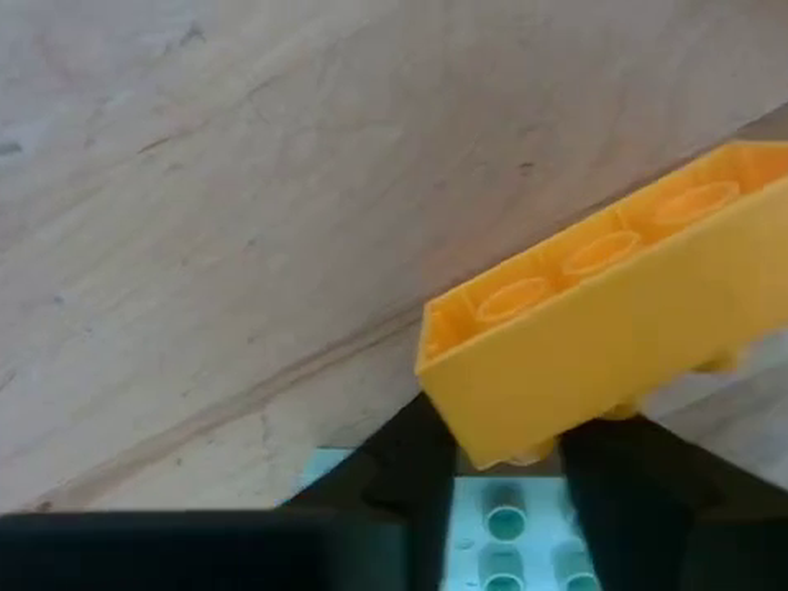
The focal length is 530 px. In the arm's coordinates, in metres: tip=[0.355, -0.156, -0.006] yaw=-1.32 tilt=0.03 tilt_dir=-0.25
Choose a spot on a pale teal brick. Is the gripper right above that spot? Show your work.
Pale teal brick: at (501, 534)
Where the gripper would land: (501, 391)
Error right in the picture: about -0.001 m
Error up in the picture: about -0.027 m
Picture right, in the arm's axes = (cos(yaw), sin(yaw)) = (cos(-1.32), sin(-1.32)) = (0.248, -0.969)
Picture up, in the arm's axes = (-sin(yaw), cos(yaw)) = (0.969, 0.248)
Move = error right * picture right + error up * picture up = -0.001 * (0.248, -0.969) + (-0.027) * (0.969, 0.248) = (-0.026, -0.006) m
Target = tip + move = (0.355, -0.156) + (-0.026, -0.006) = (0.329, -0.162) m
Length of the move = sqrt((-0.026)^2 + (-0.006)^2) = 0.027 m
Lined up (within 0.02 m)? 0.027 >= 0.02, so no
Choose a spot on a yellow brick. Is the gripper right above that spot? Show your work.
Yellow brick: at (655, 281)
Where the gripper would land: (501, 391)
Error right in the picture: about 0.016 m
Error up in the picture: about 0.033 m
Picture right, in the arm's axes = (cos(yaw), sin(yaw)) = (cos(-1.32), sin(-1.32)) = (0.248, -0.969)
Picture up, in the arm's axes = (-sin(yaw), cos(yaw)) = (0.969, 0.248)
Move = error right * picture right + error up * picture up = 0.016 * (0.248, -0.969) + 0.033 * (0.969, 0.248) = (0.036, -0.007) m
Target = tip + move = (0.355, -0.156) + (0.036, -0.007) = (0.391, -0.163) m
Length of the move = sqrt(0.036^2 + (-0.007)^2) = 0.037 m
Lined up (within 0.02 m)? 0.037 >= 0.02, so no
